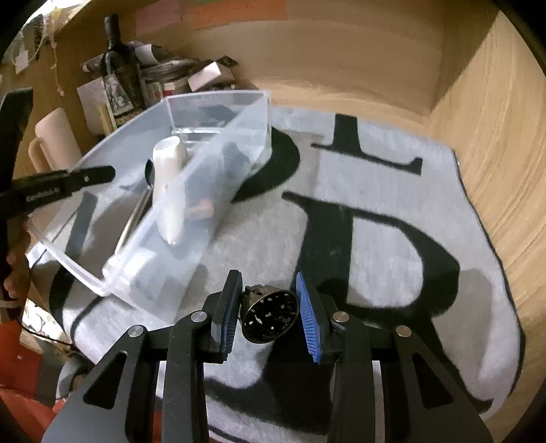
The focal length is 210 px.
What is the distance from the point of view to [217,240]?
0.17 m

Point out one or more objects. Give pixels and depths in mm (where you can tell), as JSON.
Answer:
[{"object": "bin", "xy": [239, 112]}, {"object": "small black perforated cup", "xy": [270, 317], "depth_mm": 103}, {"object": "mat", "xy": [392, 256], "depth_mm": 153}]

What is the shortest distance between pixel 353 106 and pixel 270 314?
1.414ft

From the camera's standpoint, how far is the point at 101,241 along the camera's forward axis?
0.17 metres

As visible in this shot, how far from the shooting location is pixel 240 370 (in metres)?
0.10

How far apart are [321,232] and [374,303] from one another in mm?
73

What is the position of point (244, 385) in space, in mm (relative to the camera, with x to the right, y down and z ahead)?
(-14, 94, 98)

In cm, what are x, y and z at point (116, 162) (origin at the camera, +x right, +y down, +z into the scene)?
(-18.2, -7.6, 19.8)

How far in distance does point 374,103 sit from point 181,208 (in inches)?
16.84

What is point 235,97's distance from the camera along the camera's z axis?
0.758 feet

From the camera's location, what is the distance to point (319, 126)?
0.31 metres

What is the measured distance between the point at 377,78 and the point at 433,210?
0.30 m

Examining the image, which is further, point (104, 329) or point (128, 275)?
point (104, 329)

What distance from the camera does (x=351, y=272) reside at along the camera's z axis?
14.7 cm

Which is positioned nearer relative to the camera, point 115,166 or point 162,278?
point 162,278

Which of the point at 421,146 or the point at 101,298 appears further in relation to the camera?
the point at 421,146

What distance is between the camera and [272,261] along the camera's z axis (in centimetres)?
15.7

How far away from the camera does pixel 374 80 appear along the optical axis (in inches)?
11.94
